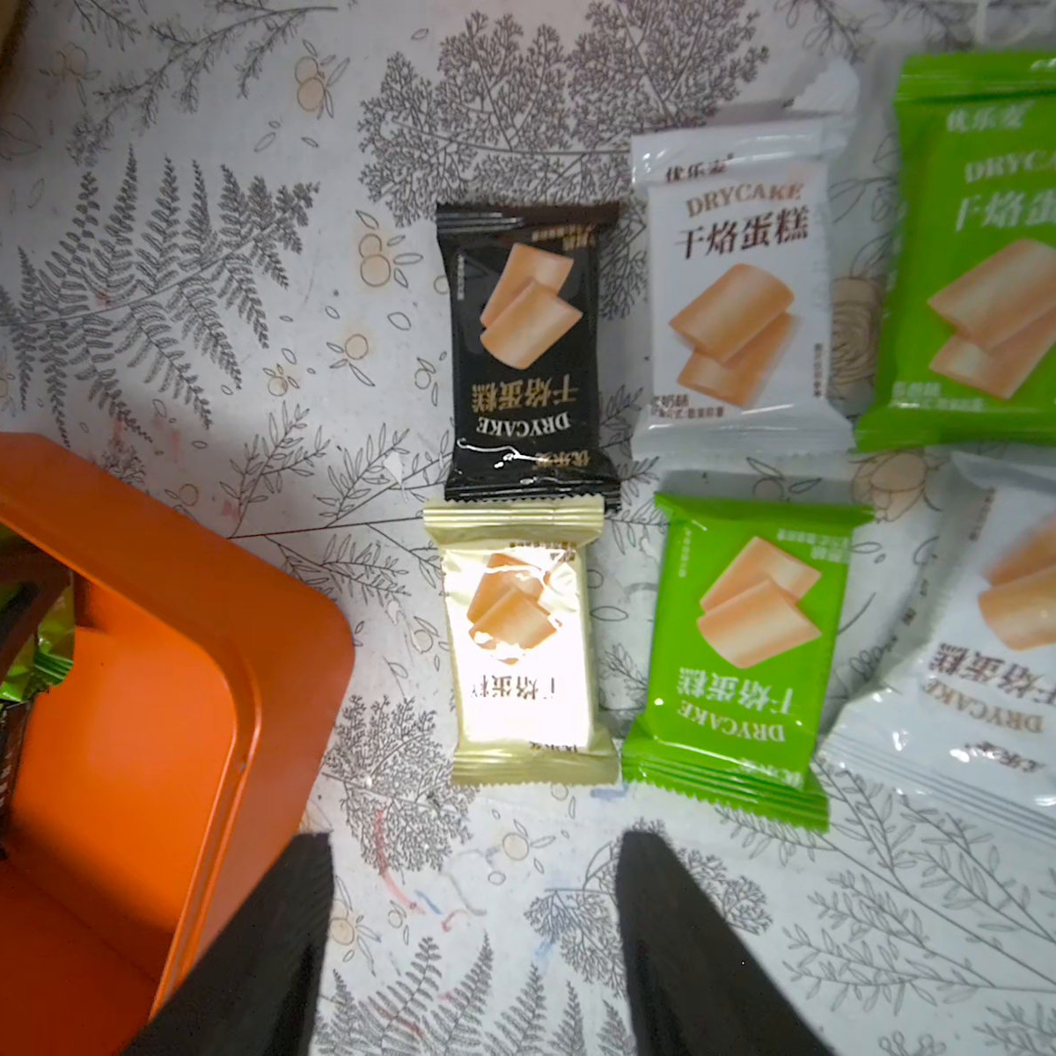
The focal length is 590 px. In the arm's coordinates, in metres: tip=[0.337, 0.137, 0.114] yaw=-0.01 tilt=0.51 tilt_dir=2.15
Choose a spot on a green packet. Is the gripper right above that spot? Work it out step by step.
Green packet: pixel (1024, 129)
Where the gripper would land: (561, 699)
Gap right in the picture ~ 0.104 m
Gap up in the picture ~ 0.132 m
Picture right, in the arm's axes = (cos(yaw), sin(yaw)) = (cos(-0.01), sin(-0.01)) = (1.000, -0.010)
Picture up, in the arm's axes = (-sin(yaw), cos(yaw)) = (0.010, 1.000)
Move = gap right * picture right + gap up * picture up = 0.104 * (1.000, -0.010) + 0.132 * (0.010, 1.000) = (0.105, 0.131) m
Goal = tip + move = (0.337, 0.137) + (0.105, 0.131) = (0.442, 0.268) m
Distance to move = sqrt(0.105**2 + 0.131**2) = 0.168 m
Lined up (within 0.02 m)? 0.168 >= 0.02, so no
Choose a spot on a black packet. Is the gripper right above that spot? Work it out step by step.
Black packet: pixel (525, 412)
Where the gripper would land: (561, 699)
Gap right in the picture ~ -0.010 m
Gap up in the picture ~ 0.078 m
Picture right, in the arm's axes = (cos(yaw), sin(yaw)) = (cos(-0.01), sin(-0.01)) = (1.000, -0.010)
Picture up, in the arm's axes = (-sin(yaw), cos(yaw)) = (0.010, 1.000)
Move = gap right * picture right + gap up * picture up = -0.010 * (1.000, -0.010) + 0.078 * (0.010, 1.000) = (-0.009, 0.078) m
Goal = tip + move = (0.337, 0.137) + (-0.009, 0.078) = (0.328, 0.215) m
Distance to move = sqrt((-0.009)**2 + 0.078**2) = 0.079 m
Lined up (within 0.02 m)? 0.079 >= 0.02, so no
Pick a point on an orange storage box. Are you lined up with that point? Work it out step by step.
Orange storage box: pixel (33, 951)
Where the gripper would land: (561, 699)
Gap right in the picture ~ -0.218 m
Gap up in the picture ~ -0.120 m
Picture right, in the arm's axes = (cos(yaw), sin(yaw)) = (cos(-0.01), sin(-0.01)) = (1.000, -0.010)
Picture up, in the arm's axes = (-sin(yaw), cos(yaw)) = (0.010, 1.000)
Move = gap right * picture right + gap up * picture up = -0.218 * (1.000, -0.010) + (-0.120) * (0.010, 1.000) = (-0.219, -0.118) m
Goal = tip + move = (0.337, 0.137) + (-0.219, -0.118) = (0.118, 0.019) m
Distance to move = sqrt((-0.219)**2 + (-0.118)**2) = 0.249 m
Lined up (within 0.02 m)? 0.249 >= 0.02, so no
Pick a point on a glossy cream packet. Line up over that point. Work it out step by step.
Glossy cream packet: pixel (514, 562)
Where the gripper would land: (561, 699)
Gap right in the picture ~ -0.012 m
Gap up in the picture ~ 0.038 m
Picture right, in the arm's axes = (cos(yaw), sin(yaw)) = (cos(-0.01), sin(-0.01)) = (1.000, -0.010)
Picture up, in the arm's axes = (-sin(yaw), cos(yaw)) = (0.010, 1.000)
Move = gap right * picture right + gap up * picture up = -0.012 * (1.000, -0.010) + 0.038 * (0.010, 1.000) = (-0.012, 0.038) m
Goal = tip + move = (0.337, 0.137) + (-0.012, 0.038) = (0.325, 0.175) m
Distance to move = sqrt((-0.012)**2 + 0.038**2) = 0.040 m
Lined up before the move (within 0.02 m)? 0.040 >= 0.02, so no
